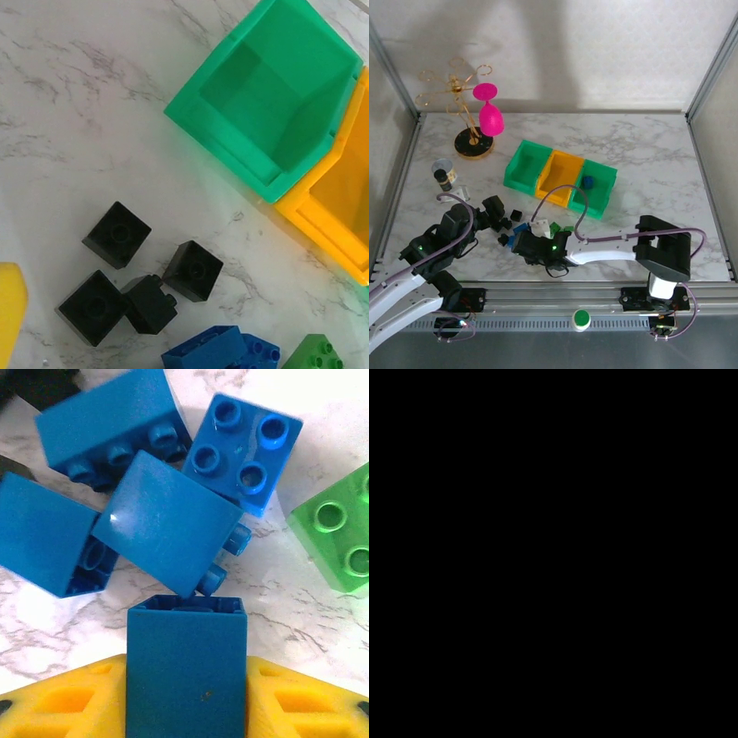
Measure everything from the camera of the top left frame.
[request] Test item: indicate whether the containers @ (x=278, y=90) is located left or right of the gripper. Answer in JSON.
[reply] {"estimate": "right"}
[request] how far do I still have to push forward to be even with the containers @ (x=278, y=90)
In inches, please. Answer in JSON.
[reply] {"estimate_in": 13.0}
